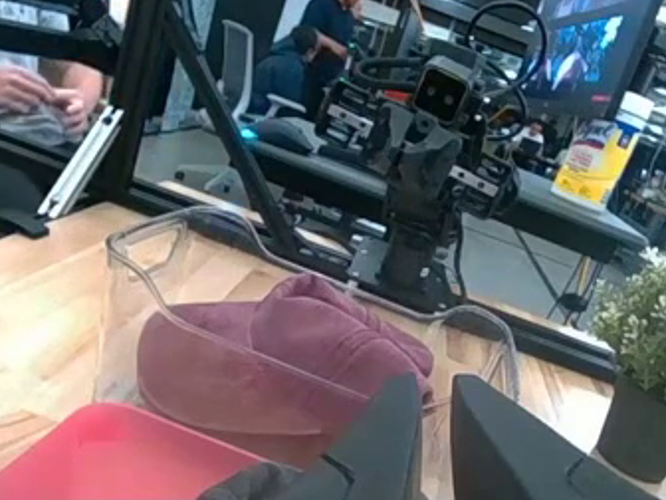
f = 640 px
The distance between the lens and the spot at pixel (337,471) is 6.8 centimeters.
Comparing the spot at pixel (631,306) with the spot at pixel (651,24), the nearer to the camera is the spot at pixel (631,306).
The distance from the camera to the spot at pixel (353,129) is 60.5 centimeters.
Seen from the camera, the spot at pixel (272,280) lies at a depth of 71.2 centimeters.
The straight-line distance between the spot at pixel (353,129) and the spot at pixel (631,306) is 29.1 centimeters.
Along the camera's viewing axis, the spot at pixel (569,243) is 105.3 centimeters out.
From where the picture was taken, the spot at pixel (332,197) is about 114.8 centimeters away.
The distance separating the spot at pixel (332,197) and the spot at pixel (337,471) is roughly 108.6 centimeters.
